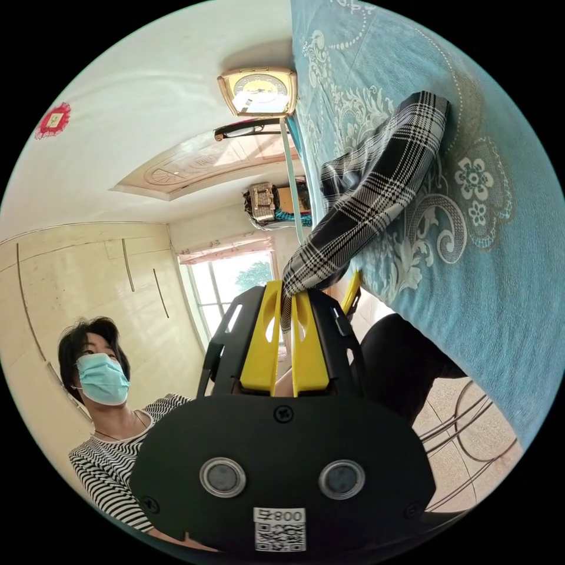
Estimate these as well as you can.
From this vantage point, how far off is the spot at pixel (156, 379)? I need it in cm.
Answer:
Somewhere near 276 centimeters.
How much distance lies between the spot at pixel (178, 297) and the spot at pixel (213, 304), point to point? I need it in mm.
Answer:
My estimate is 1010 millimeters.
